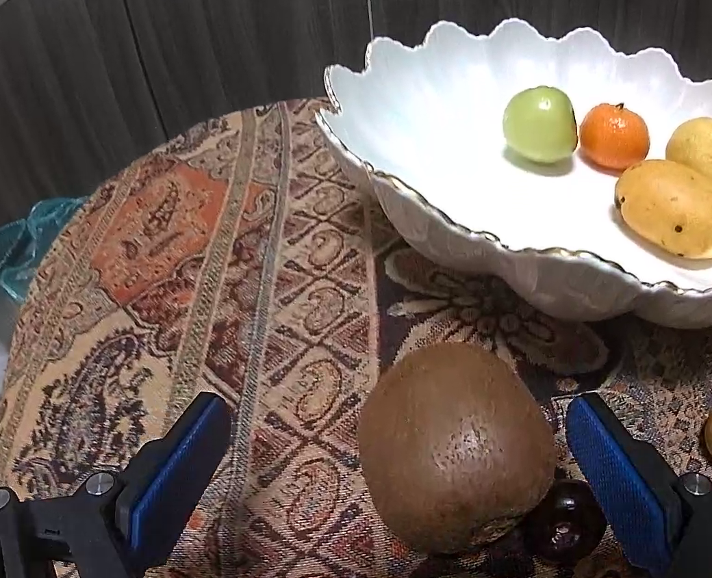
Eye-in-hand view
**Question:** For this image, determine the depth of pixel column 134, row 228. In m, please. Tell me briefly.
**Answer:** Relative to the camera, pixel column 134, row 228 sits at a depth of 0.249 m.

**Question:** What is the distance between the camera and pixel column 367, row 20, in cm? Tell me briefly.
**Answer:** The depth of pixel column 367, row 20 is 56.4 cm.

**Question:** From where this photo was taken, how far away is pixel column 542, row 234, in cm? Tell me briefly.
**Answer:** Pixel column 542, row 234 appears at a camera distance of 19.5 cm.

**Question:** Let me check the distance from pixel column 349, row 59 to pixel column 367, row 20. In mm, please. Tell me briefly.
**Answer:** Pixel column 367, row 20 lies at a distance from pixel column 349, row 59 of about 73 mm.

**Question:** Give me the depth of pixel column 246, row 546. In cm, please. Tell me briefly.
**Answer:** Pixel column 246, row 546 has a depth from the camera of 11.9 cm.

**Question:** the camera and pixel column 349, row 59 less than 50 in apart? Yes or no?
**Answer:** Yes.

